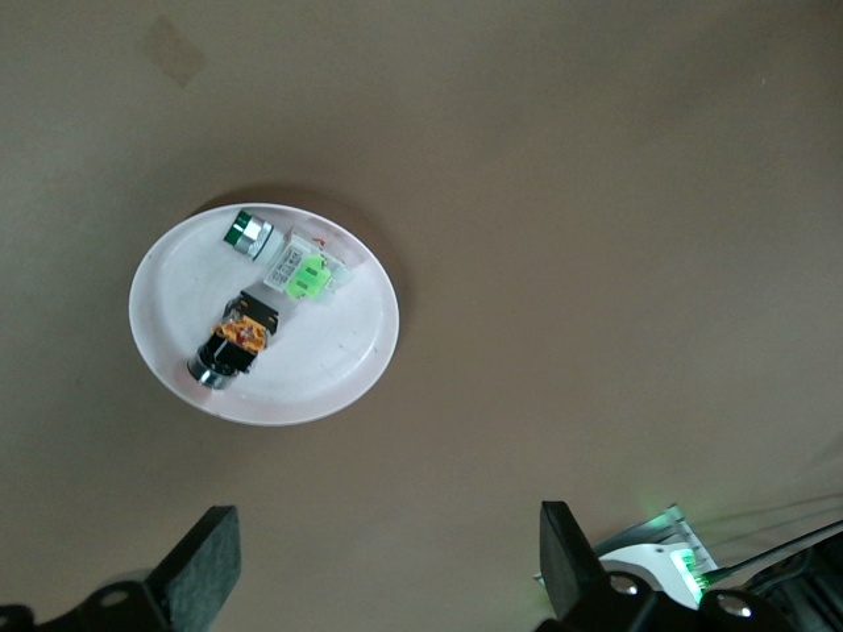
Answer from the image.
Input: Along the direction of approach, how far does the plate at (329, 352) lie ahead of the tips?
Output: 242 mm.
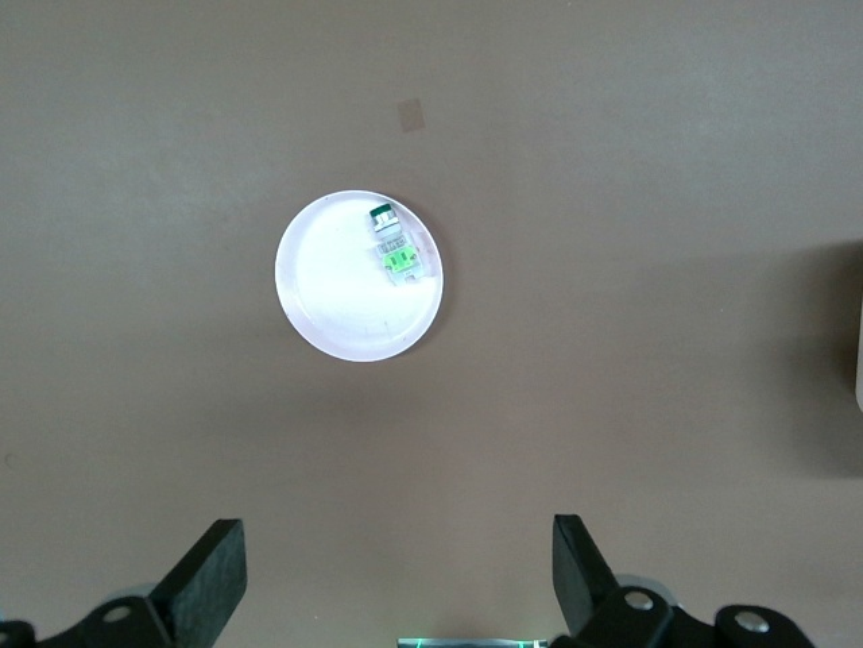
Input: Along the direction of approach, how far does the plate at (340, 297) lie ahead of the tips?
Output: 427 mm.
